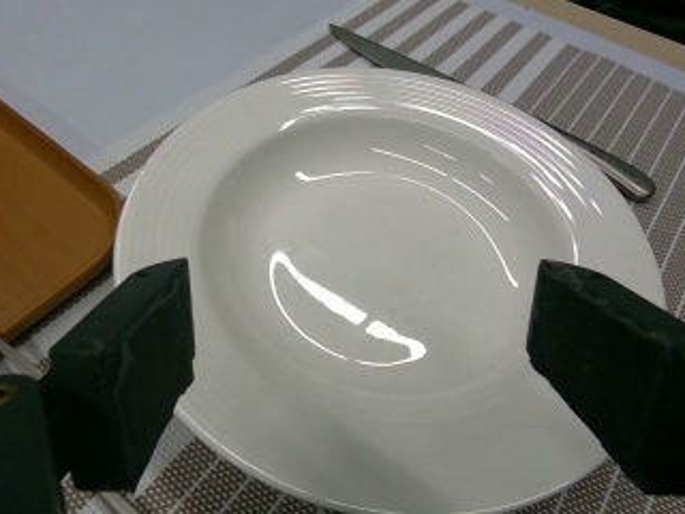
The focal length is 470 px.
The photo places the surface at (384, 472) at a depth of 13.8 centimetres.
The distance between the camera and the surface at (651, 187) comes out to 25.6 centimetres.
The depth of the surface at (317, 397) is 15.8 centimetres.
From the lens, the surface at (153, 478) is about 15.7 centimetres away.
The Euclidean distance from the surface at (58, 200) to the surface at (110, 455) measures 19.0 centimetres.
